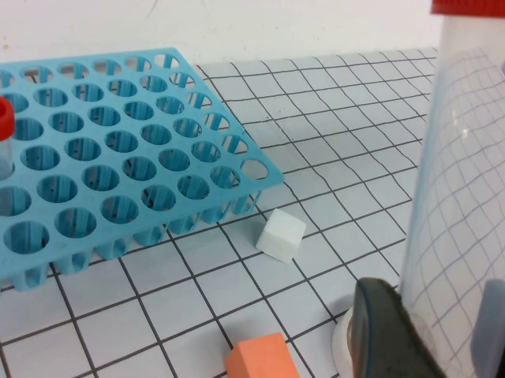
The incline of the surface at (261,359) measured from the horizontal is 3 deg.
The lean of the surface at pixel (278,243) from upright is 7 deg.
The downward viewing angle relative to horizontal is 42 deg.
